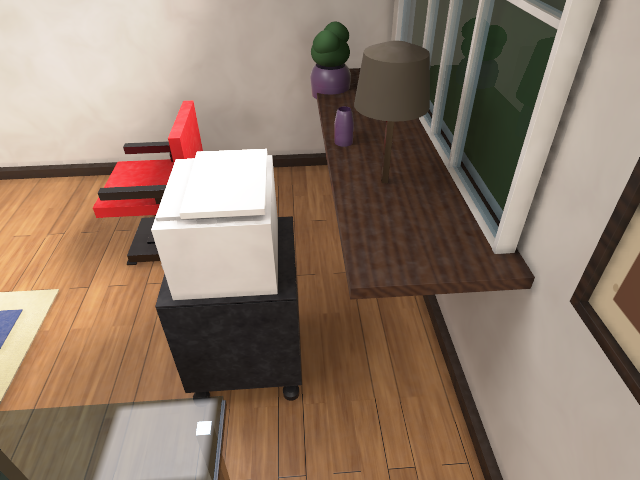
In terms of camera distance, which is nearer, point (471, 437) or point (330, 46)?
point (471, 437)

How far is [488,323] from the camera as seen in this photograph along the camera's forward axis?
83.22 inches

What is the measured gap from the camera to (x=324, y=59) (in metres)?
2.910

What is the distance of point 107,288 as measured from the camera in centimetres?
313.0

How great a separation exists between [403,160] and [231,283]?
42.62 inches

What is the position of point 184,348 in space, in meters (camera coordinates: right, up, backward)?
(-0.631, -0.505, -2.124)

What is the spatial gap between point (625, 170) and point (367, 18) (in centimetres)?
297.8

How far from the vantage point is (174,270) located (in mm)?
1856

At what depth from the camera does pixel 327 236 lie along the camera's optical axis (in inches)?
139.61

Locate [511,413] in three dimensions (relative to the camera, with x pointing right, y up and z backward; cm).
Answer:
(80.8, -73.2, -192.5)

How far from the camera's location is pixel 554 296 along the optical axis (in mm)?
1552

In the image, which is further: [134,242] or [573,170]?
[134,242]

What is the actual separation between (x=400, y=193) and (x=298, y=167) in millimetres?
2380

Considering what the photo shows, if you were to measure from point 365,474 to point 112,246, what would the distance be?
2.471 meters

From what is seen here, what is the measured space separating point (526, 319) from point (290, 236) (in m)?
1.134

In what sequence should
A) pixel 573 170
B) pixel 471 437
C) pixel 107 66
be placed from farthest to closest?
pixel 107 66
pixel 471 437
pixel 573 170

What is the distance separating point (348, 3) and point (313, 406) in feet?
9.812

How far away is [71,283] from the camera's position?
3172 millimetres

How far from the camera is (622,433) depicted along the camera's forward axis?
4.107ft

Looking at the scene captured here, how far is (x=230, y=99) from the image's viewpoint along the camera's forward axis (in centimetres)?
400.4

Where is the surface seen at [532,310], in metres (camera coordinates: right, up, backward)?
(0.794, -0.263, -1.704)

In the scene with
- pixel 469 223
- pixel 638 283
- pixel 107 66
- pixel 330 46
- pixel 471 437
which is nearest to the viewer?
pixel 638 283

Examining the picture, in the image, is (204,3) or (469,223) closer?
(469,223)
